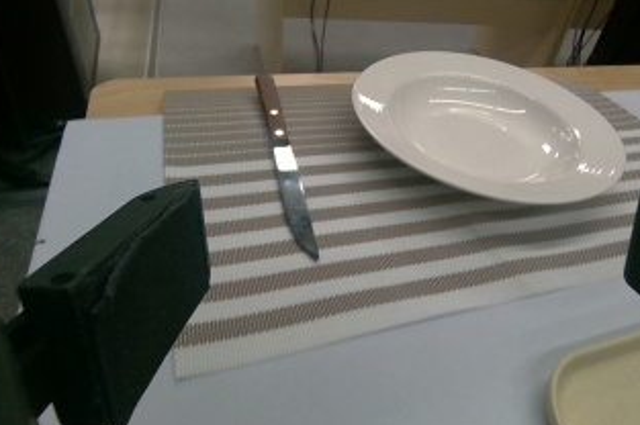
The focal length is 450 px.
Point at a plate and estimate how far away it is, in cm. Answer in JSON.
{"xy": [483, 123], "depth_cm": 39.1}
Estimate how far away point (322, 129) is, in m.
0.359
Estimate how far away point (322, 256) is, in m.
0.257
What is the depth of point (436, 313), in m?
0.239
